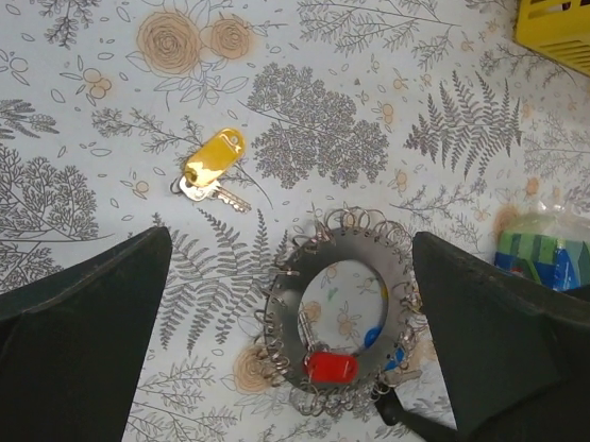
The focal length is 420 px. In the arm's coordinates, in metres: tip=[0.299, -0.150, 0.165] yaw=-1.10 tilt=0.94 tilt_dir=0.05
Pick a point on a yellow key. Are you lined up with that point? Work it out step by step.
Yellow key: pixel (224, 147)
Going straight down, the gripper lands at: (185, 208)
Error right in the image ≈ 0.026 m
Error up in the image ≈ 0.041 m
Image right, in the arm's axes = (cos(yaw), sin(yaw)) = (cos(-1.10), sin(-1.10)) = (0.454, -0.891)
Image up, in the arm's axes = (-sin(yaw), cos(yaw)) = (0.891, 0.454)
Move = error right × image right + error up × image up = 0.026 × (0.454, -0.891) + 0.041 × (0.891, 0.454) = (0.048, -0.005) m
Goal = tip + move = (0.299, -0.150) + (0.048, -0.005) = (0.347, -0.155) m
Distance to move = √(0.048² + (-0.005)²) = 0.048 m
Lined up (within 0.02 m)? 0.048 ≥ 0.02, so no
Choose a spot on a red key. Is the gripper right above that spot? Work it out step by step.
Red key: pixel (326, 368)
Going straight down, the gripper lands at: (185, 208)
Error right in the image ≈ 0.109 m
Error up in the image ≈ -0.132 m
Image right, in the arm's axes = (cos(yaw), sin(yaw)) = (cos(-1.10), sin(-1.10)) = (0.454, -0.891)
Image up, in the arm's axes = (-sin(yaw), cos(yaw)) = (0.891, 0.454)
Move = error right × image right + error up × image up = 0.109 × (0.454, -0.891) + (-0.132) × (0.891, 0.454) = (-0.068, -0.157) m
Goal = tip + move = (0.299, -0.150) + (-0.068, -0.157) = (0.231, -0.307) m
Distance to move = √((-0.068)² + (-0.157)²) = 0.171 m
Lined up (within 0.02 m)? 0.171 ≥ 0.02, so no
